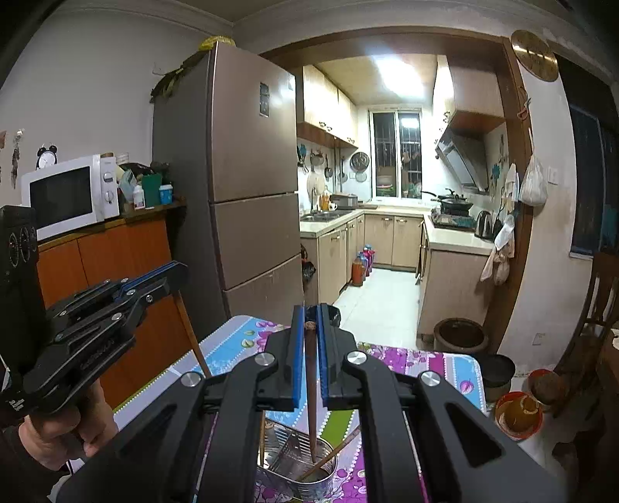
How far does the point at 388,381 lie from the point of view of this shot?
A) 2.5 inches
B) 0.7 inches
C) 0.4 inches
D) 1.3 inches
A) 2.5 inches
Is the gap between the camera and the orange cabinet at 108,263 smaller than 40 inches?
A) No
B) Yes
B) Yes
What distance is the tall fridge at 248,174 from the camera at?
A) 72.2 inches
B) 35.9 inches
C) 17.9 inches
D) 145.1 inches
B) 35.9 inches
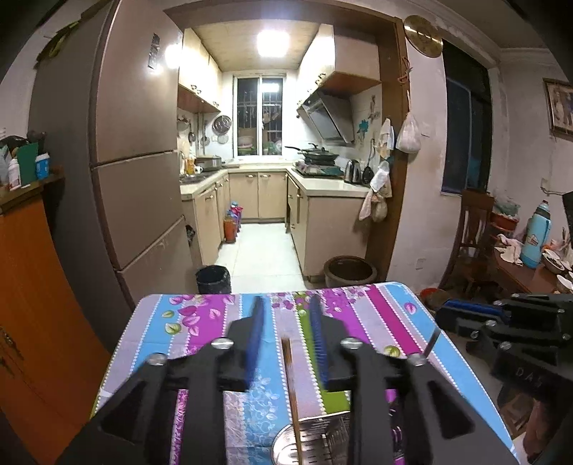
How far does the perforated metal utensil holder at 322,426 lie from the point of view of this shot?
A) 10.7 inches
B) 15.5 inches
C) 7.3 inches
C) 7.3 inches
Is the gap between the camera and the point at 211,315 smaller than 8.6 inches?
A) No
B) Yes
A) No
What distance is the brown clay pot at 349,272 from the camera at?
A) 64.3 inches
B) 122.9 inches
A) 64.3 inches
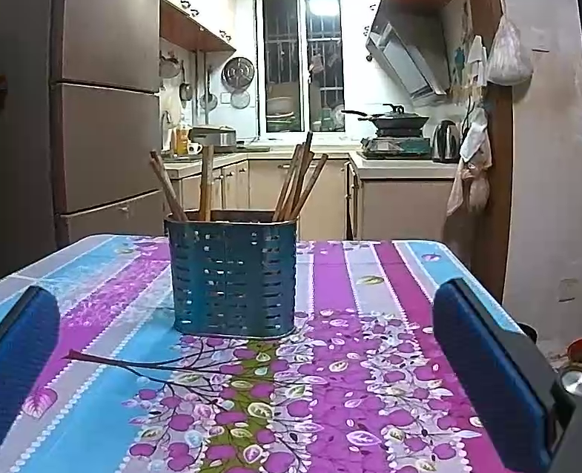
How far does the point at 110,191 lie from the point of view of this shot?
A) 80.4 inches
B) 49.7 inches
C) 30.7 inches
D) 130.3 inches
B) 49.7 inches
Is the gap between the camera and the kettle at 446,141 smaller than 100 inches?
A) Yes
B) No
A) Yes
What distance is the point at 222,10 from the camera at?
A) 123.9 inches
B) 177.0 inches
A) 123.9 inches
